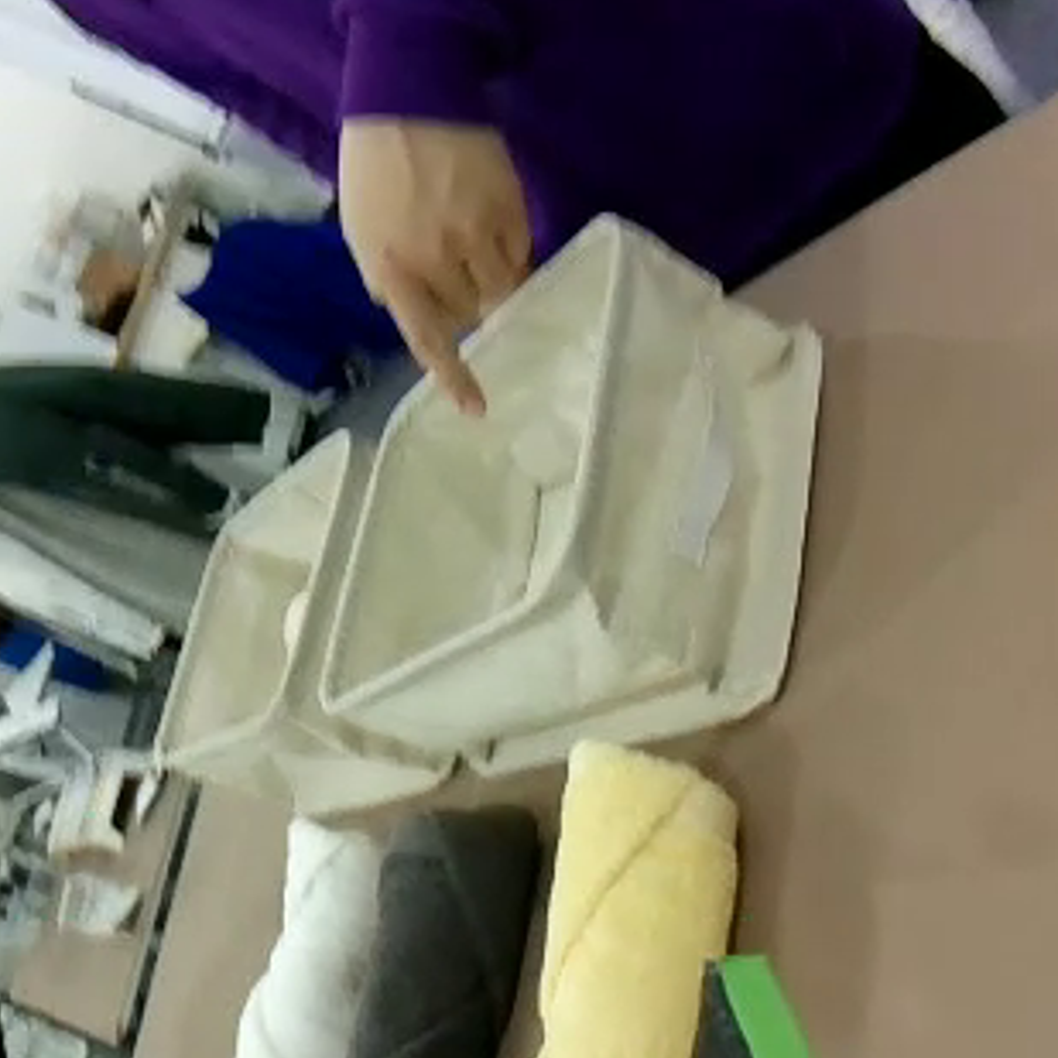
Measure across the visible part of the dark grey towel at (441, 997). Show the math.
Physical size ≈ 7.8 cm
Edge pixels: (367, 981), (508, 1012)
Size in the image = √((508 − 367)² + (1012 − 981)²) = 144 px
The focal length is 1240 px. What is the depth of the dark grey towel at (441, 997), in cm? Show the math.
Depth = focal length × physical size / size in the image = 1240 × 7.8 / 144 = 67.2 cm
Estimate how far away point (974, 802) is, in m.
0.431
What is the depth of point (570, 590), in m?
0.520
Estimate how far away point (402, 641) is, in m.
0.788
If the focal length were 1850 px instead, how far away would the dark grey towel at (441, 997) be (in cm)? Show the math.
Depth = focal length × physical size / size in the image = 1850 × 7.8 / 144 = 100.2 cm
